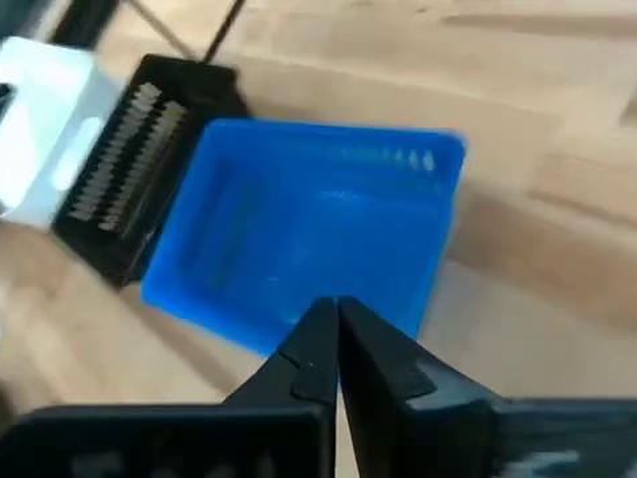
Query: Guess how far pixel (56, 401) is from the lens. A rough figure will do. Answer in a sentence.
Result: I'd say 13 inches.
Query: In this image, which is closer: the table at (542, 266) or pixel (235, 104)? Tell me briefly. Write "missing" for anything that's not in the picture.
Result: Closer: the table at (542, 266)
